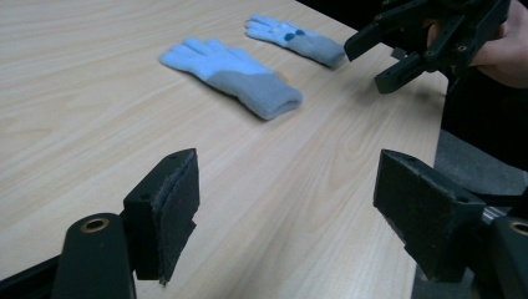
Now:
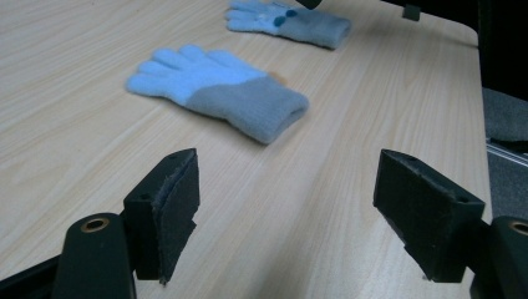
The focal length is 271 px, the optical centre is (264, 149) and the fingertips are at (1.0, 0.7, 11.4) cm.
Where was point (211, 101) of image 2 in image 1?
[227, 80]
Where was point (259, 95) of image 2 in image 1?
[265, 84]
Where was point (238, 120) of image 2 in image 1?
[247, 97]
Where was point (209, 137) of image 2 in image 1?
[221, 107]
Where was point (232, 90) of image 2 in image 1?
[245, 77]
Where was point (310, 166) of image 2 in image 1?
[296, 142]
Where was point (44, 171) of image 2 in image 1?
[91, 104]
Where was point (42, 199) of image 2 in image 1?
[90, 122]
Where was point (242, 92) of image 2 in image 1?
[253, 80]
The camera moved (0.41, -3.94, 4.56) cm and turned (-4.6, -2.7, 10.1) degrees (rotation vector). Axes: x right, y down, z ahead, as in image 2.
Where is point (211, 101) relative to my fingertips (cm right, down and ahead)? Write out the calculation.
Match in image 1: (227, 80)
Lens distortion: small
With the camera's turn undone = (227, 80) rotated by (4.6, 2.7, -10.1) degrees = (226, 64)
Disparity in y = 64 − 101 = -37 px
Pixels from centre = 64 − 149 = -85 px
Depth = (focal length × move down − pixels from centre × move ahead) ÷ disparity = (271 × (-3.94) − (-85) × 4.56) ÷ (-37) = (-1067.74 − (-387.6)) ÷ (-37) = -680.14 ÷ (-37) = 18.4 cm
Right of the camera = (x − centre x) × depth ÷ focal length = (211 − 264) × 18.4 ÷ 271 = -3.6 cm
Down from the camera = (y − centre y) × depth ÷ focal length = (101 − 149) × 18.4 ÷ 271 = -3.3 cm
Offset = (right, down, depth) − fingertips = (-3.6, -3.3, 18.4) − (1.0, 0.7, 11.4) = (-4.6, -4.0, 7.0) cm
Between the fingers? no
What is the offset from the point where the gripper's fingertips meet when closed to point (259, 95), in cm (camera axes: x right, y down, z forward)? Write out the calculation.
Match in image 1: (265, 84)
Lens distortion: small
With the camera's turn undone = (265, 84) rotated by (4.6, 2.7, -10.1) degrees = (264, 60)
Disparity in y = 60 − 95 = -35 px
Pixels from centre = 60 − 149 = -89 px
Depth = (focal length × move down − pixels from centre × move ahead) ÷ disparity = (271 × (-3.94) − (-89) × 4.56) ÷ (-35) = (-1067.74 − (-405.84)) ÷ (-35) = -661.9 ÷ (-35) = 18.9 cm
Right of the camera = (x − centre x) × depth ÷ focal length = (259 − 264) × 18.9 ÷ 271 = -0.3 cm
Down from the camera = (y − centre y) × depth ÷ focal length = (95 − 149) × 18.9 ÷ 271 = -3.8 cm
Offset = (right, down, depth) − fingertips = (-0.3, -3.8, 18.9) − (1.0, 0.7, 11.4) = (-1.3, -4.5, 7.5) cm
Between the fingers? no
